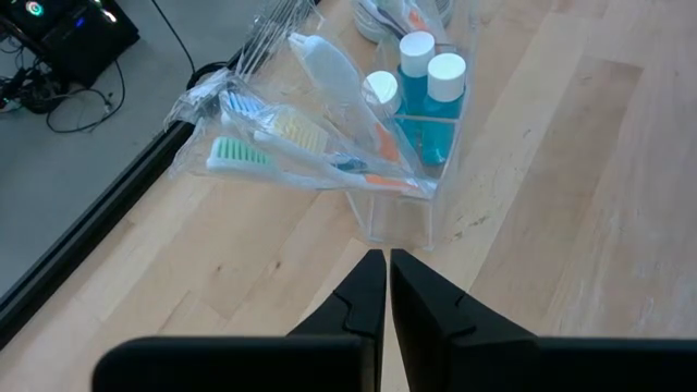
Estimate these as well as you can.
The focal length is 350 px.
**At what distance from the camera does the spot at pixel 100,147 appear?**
168.4 cm

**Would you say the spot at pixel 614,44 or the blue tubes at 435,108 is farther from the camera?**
The spot at pixel 614,44

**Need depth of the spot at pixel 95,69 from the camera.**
193.8 cm

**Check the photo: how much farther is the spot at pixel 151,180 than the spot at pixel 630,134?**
7.2 cm

